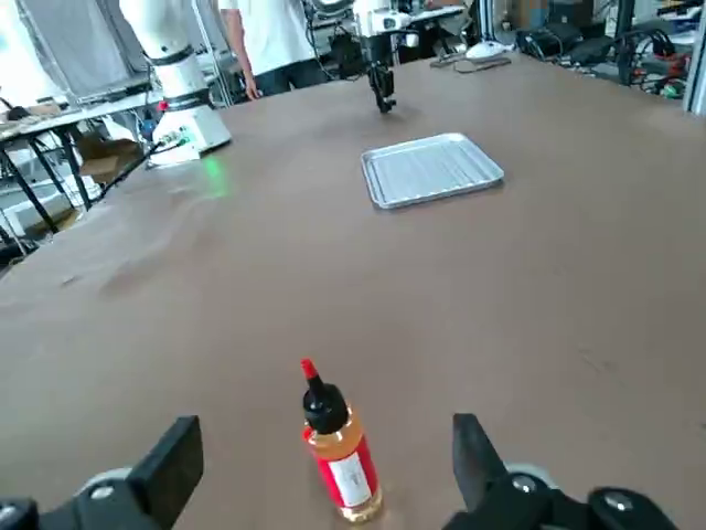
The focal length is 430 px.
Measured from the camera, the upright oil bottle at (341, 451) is 22.8 cm away.
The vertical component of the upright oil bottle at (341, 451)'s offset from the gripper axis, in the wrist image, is 5.2 cm down.
